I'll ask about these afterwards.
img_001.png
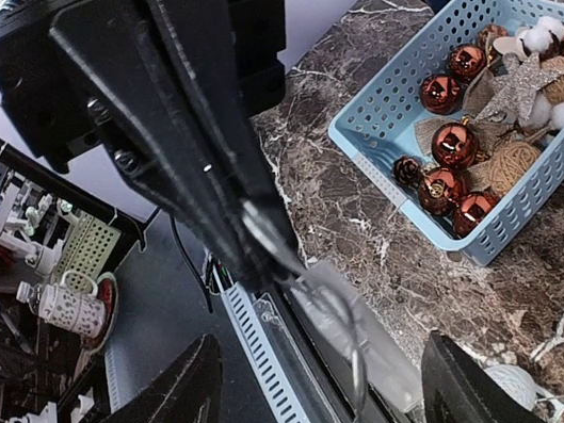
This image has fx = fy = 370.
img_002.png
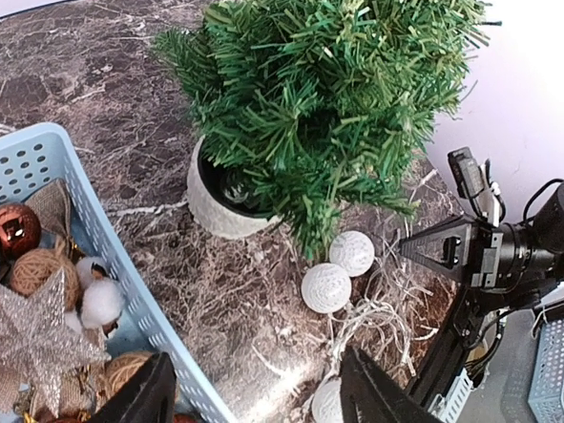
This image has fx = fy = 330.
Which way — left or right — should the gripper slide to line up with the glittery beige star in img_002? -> Left
